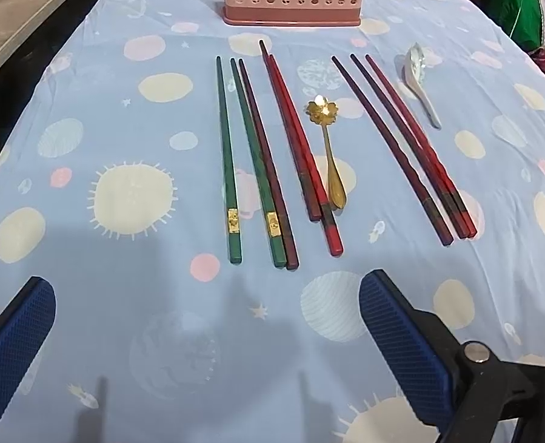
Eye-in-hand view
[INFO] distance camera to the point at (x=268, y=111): 32.0 cm
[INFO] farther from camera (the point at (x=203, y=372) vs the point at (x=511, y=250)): the point at (x=511, y=250)
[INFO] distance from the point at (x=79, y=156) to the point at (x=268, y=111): 16.9 cm
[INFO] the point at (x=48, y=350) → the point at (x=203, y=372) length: 9.5 cm
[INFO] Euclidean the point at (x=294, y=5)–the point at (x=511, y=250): 36.2 cm
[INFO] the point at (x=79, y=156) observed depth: 27.5 cm
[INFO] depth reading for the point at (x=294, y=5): 40.1 cm
